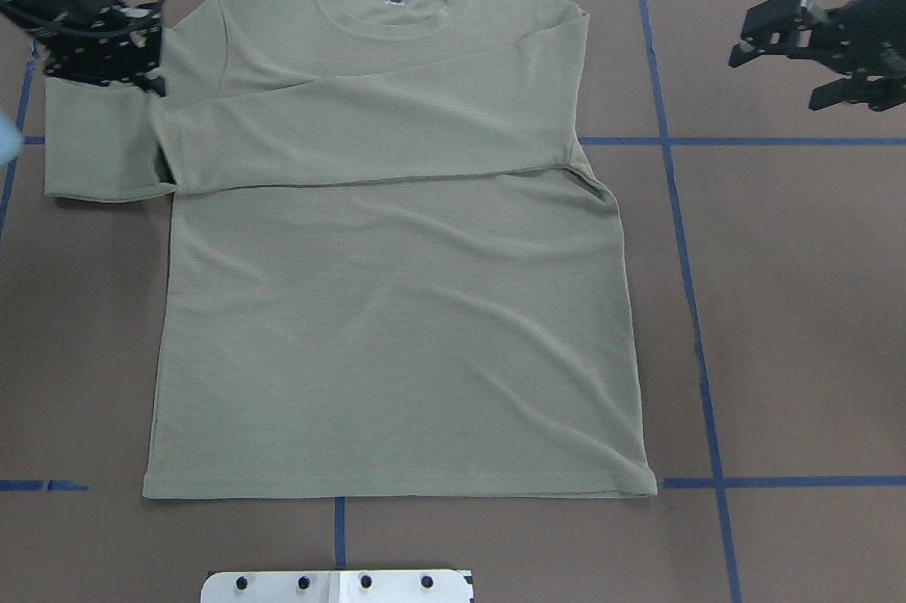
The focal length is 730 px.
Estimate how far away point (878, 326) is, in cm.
82.2
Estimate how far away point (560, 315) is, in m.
0.822
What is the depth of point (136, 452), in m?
0.765
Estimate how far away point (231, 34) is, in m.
0.940
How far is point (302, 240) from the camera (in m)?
0.851
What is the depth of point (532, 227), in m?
0.859
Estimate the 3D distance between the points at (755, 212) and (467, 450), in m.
0.449
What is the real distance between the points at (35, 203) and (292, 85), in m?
0.339
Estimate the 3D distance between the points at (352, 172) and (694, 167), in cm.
42.0
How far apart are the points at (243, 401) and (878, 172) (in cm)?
80.9
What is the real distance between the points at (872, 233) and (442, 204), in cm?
50.8
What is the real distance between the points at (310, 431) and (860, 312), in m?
0.634
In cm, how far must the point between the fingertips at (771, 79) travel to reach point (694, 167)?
22.7
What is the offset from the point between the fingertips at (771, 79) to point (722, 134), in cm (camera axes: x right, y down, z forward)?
6.8, 2.2, 22.8
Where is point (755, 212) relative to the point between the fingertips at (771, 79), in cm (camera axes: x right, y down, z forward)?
8.8, 12.0, 19.0
